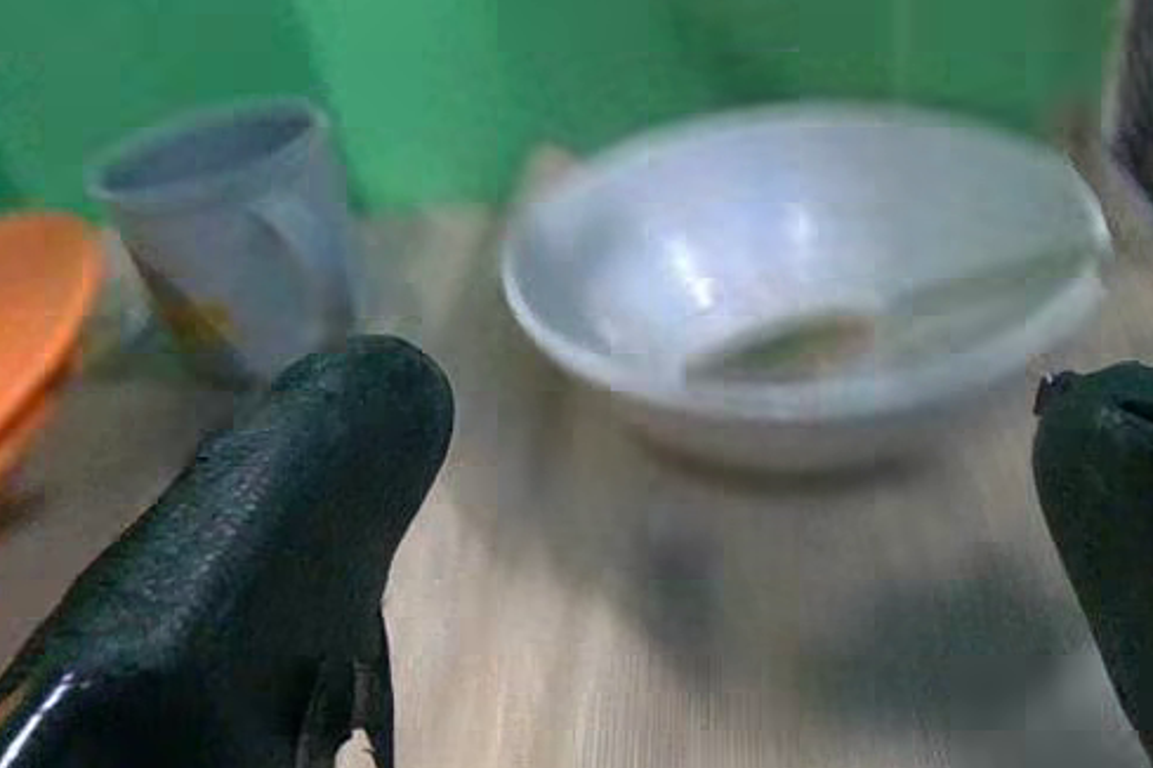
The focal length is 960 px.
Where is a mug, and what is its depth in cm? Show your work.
Position in the image: (227, 199)
Edge pixels: (146, 288), (344, 182)
Apparent size = sqrt((344 - 146)^2 + (288 - 182)^2) = 225 px
Physical size ≈ 7.5 cm
Distance = focal length * physical size / apparent size = 960 * 7.5 / 225 = 32.0 cm
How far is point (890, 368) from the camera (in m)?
0.286
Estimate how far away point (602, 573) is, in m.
0.245
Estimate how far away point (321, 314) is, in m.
0.329
